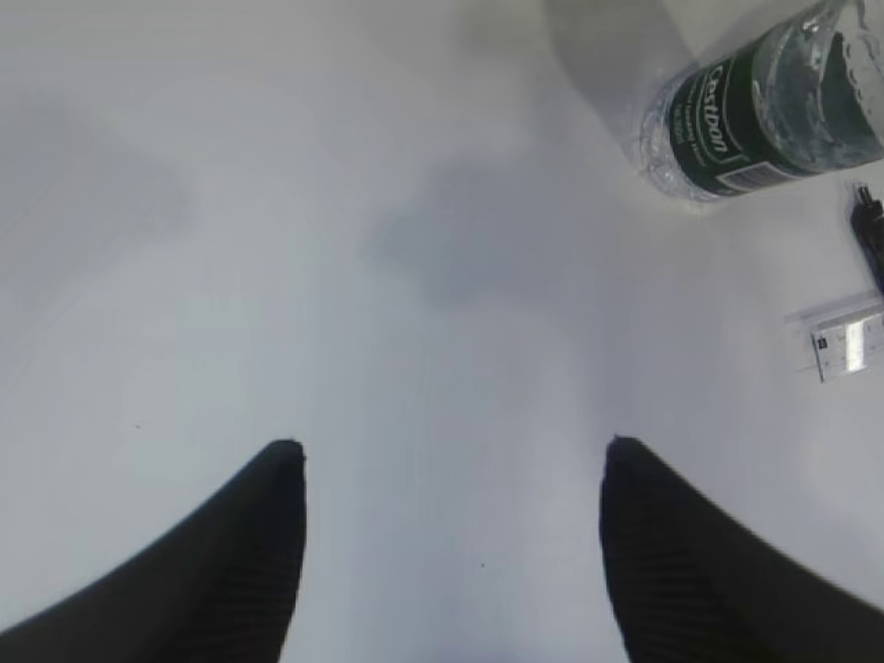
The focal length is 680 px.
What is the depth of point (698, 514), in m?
0.091
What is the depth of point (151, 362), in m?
0.278
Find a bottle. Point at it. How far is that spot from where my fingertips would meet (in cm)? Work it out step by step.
Where the fingertips would meet: pixel (454, 487), depth ≈ 12.0 cm
Bottle: pixel (783, 111), depth ≈ 24.3 cm
Forward = object depth - fingertip depth = 24.3 - 12.0 = 12.3 cm
Right of the fingertips ≈ 11.9 cm
Down from the fingertips ≈ -10.2 cm
Distance = √(forward² + right² + down²) = √(12.3² + 11.9² + (-10.2)²) = 19.9 cm
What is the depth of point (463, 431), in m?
0.310
